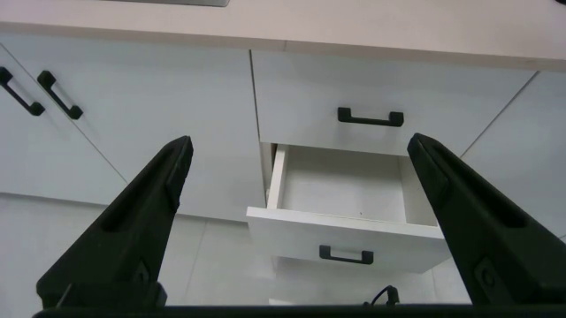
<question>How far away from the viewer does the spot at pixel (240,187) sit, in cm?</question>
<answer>62.6 centimeters.</answer>
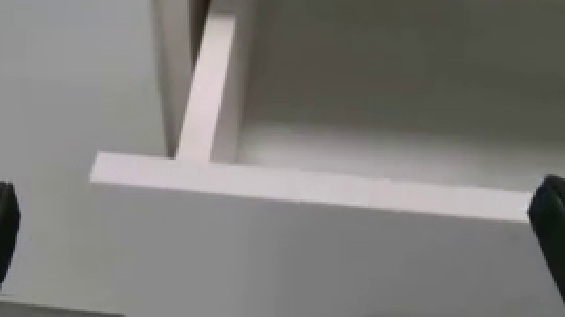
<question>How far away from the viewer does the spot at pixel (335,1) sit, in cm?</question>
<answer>71.7 centimeters.</answer>
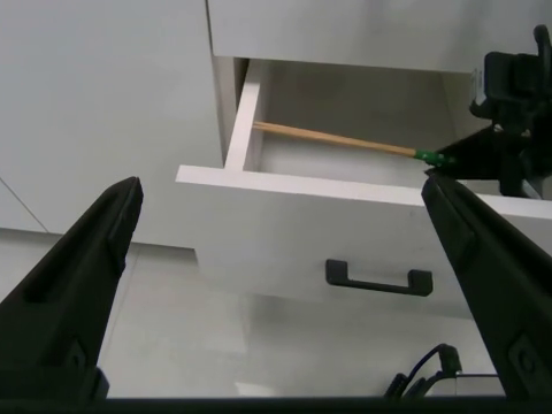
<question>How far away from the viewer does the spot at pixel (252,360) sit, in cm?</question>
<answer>74.7 centimeters.</answer>
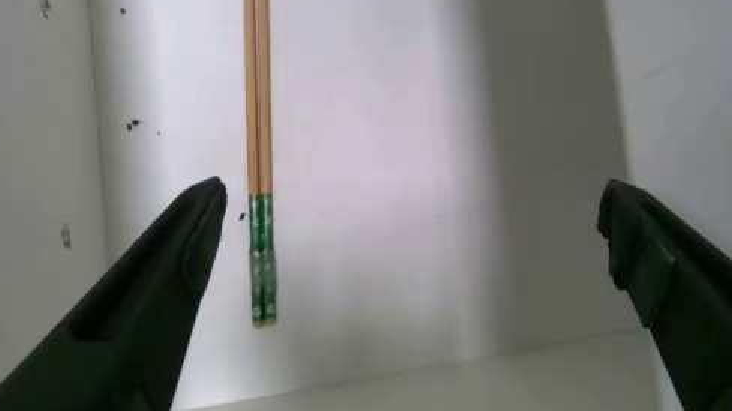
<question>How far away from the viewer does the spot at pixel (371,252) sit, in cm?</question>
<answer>30.8 centimeters.</answer>
